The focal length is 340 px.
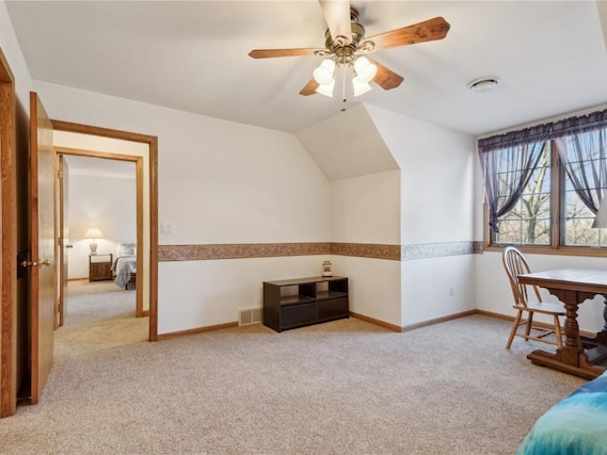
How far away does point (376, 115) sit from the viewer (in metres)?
3.40

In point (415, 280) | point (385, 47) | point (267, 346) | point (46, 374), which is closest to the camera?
point (385, 47)

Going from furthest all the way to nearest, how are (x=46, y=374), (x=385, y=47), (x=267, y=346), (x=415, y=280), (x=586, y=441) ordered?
1. (x=415, y=280)
2. (x=267, y=346)
3. (x=46, y=374)
4. (x=385, y=47)
5. (x=586, y=441)

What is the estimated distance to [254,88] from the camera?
288 cm

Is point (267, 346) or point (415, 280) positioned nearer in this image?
point (267, 346)

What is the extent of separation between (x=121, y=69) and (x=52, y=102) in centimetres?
77

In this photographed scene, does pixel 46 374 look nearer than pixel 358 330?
Yes

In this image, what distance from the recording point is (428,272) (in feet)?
12.7

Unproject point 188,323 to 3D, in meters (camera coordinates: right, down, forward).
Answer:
(-1.19, 0.99, 3.47)

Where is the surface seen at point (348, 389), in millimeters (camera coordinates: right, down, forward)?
(305, 1106, 2305)

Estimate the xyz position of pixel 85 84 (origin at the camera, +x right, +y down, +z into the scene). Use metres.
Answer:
(-1.82, -1.20, 2.81)

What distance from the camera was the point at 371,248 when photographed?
156 inches

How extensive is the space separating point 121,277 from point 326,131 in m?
4.54

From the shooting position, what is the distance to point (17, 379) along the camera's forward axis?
2.22 m

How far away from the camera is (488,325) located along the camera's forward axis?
12.5 ft

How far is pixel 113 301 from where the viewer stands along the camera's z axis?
16.8 feet

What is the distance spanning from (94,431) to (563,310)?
3459 mm

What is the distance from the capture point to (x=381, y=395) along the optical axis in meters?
2.22

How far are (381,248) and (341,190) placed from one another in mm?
1003

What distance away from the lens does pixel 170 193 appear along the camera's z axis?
3.39 meters

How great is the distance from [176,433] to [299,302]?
6.79 ft

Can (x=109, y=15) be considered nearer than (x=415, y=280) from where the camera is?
Yes

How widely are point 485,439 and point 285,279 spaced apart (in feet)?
8.74
